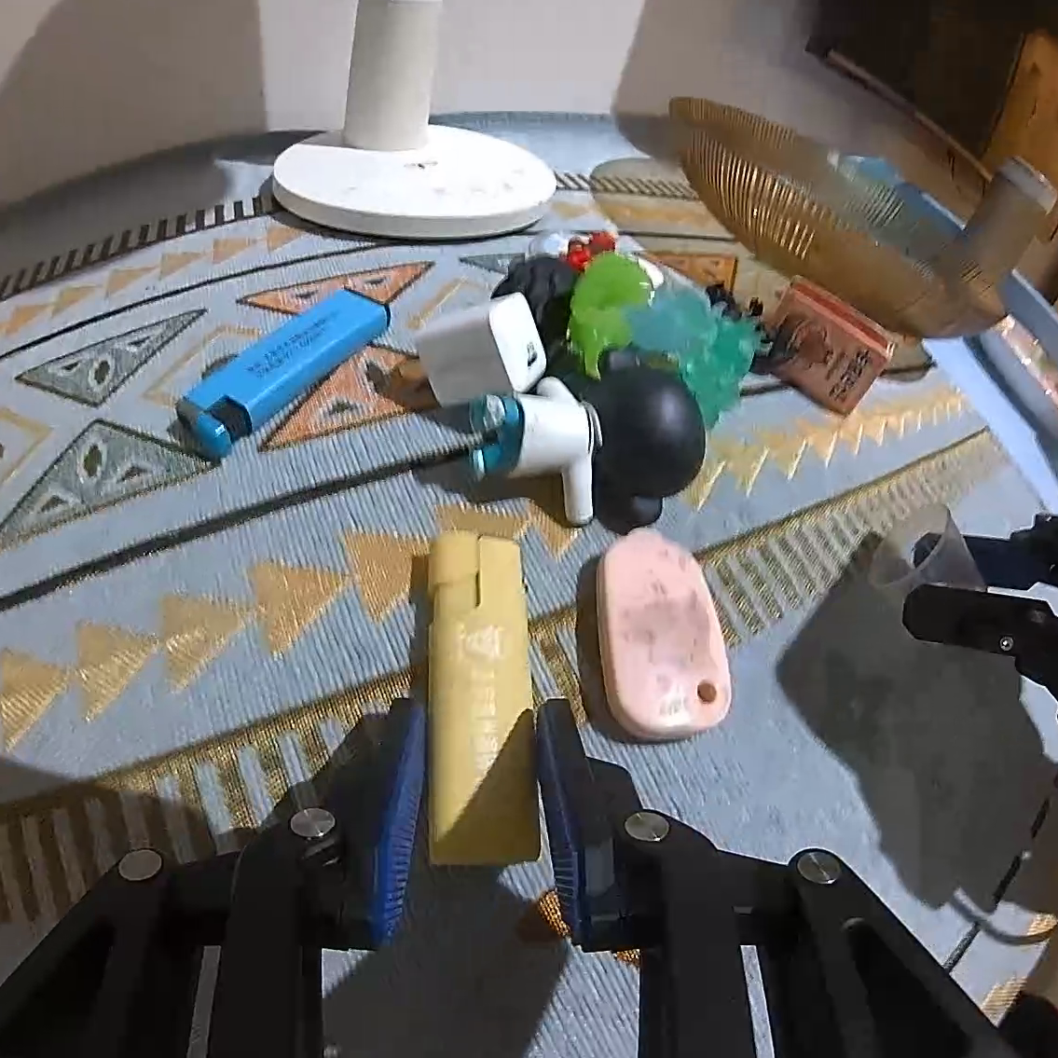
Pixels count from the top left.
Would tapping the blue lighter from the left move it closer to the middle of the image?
Yes.

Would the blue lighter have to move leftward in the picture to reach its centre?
No.

